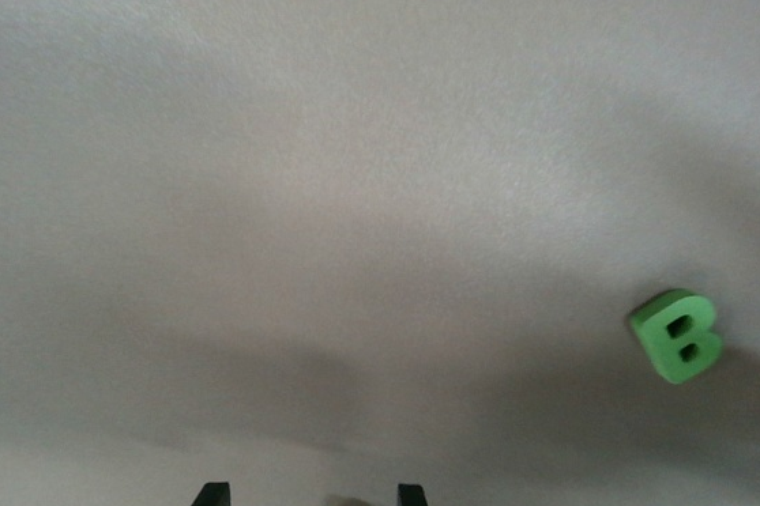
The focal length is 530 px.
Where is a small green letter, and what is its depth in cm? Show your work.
Pixel: (672, 325)
Endpoints: (647, 352), (715, 315)
Apparent span = sqrt((715 - 647)^2 + (352 - 315)^2) = 77 px
True span: about 2.7 cm
Depth = focal length * true span / apparent span = 530 * 2.7 / 77 = 18.6 cm
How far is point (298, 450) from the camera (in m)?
0.207
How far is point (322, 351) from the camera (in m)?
0.193
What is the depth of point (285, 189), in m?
0.172
